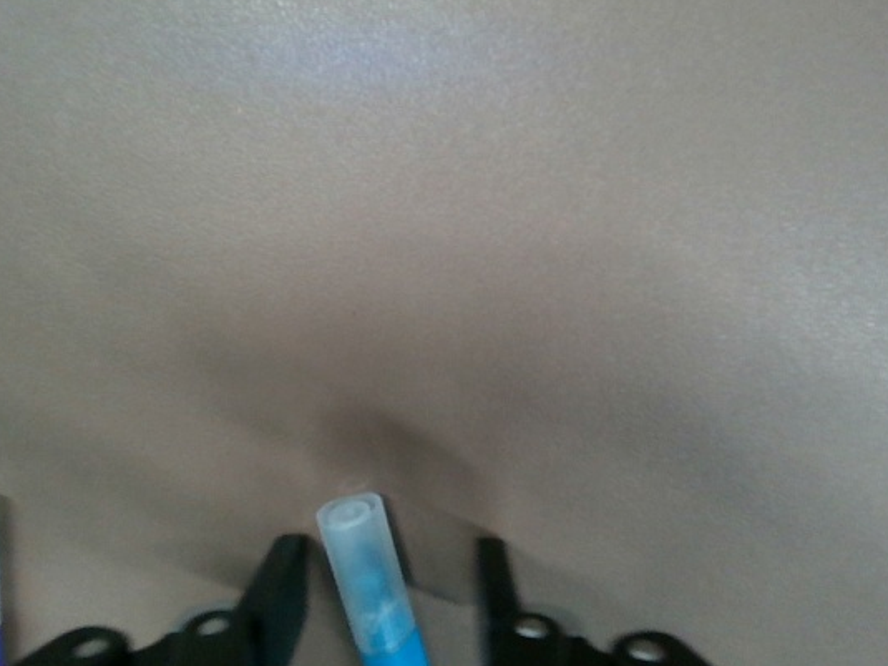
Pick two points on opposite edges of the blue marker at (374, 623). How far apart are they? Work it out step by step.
Physical size ≈ 1.5 cm
Edges: (351, 630), (412, 613)
Size in pixels = √((412 − 351)² + (630 − 613)²) = 63 px
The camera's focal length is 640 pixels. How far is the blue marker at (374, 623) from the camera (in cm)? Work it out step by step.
Distance from the camera = focal length × physical size ÷ size in pixels = 640 × 1.5 ÷ 63 = 15.2 cm
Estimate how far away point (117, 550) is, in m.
0.156
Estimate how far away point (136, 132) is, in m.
0.133
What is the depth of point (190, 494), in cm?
15.3
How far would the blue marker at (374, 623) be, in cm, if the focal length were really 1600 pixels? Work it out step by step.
Distance from the camera = focal length × physical size ÷ size in pixels = 1600 × 1.5 ÷ 63 = 38.1 cm
